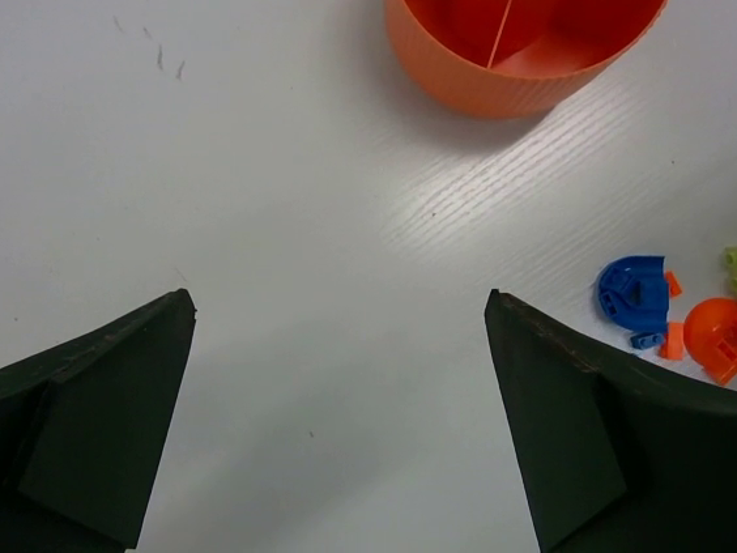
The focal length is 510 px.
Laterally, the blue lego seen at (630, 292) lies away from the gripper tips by 0.177 metres to the right.
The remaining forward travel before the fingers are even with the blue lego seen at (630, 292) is 0.097 metres.
